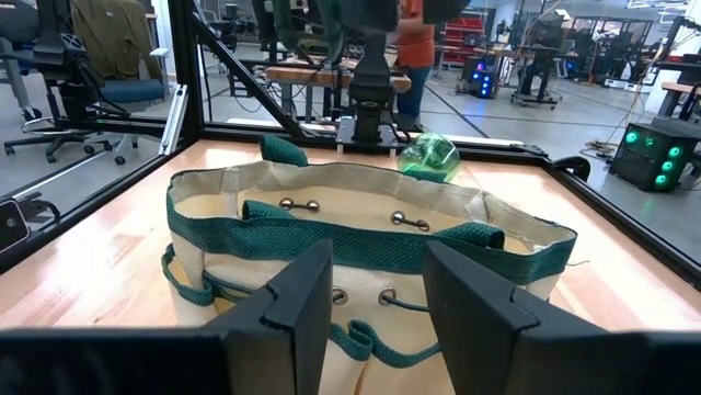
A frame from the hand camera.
- Euclidean distance the spot at pixel (x=329, y=246) to the bag at (x=367, y=250): 7.4 centimeters
- spatial distance the spot at pixel (x=681, y=267) to the spot at pixel (x=677, y=189): 344.1 centimeters
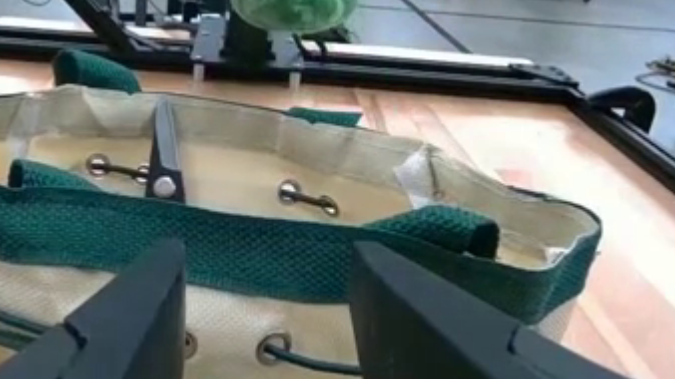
- Euclidean distance the bag at (x=238, y=236) to the spot at pixel (x=330, y=246): 2.4 centimeters
- spatial distance the spot at pixel (x=266, y=186) to the spot at pixel (x=586, y=108): 58.6 centimeters
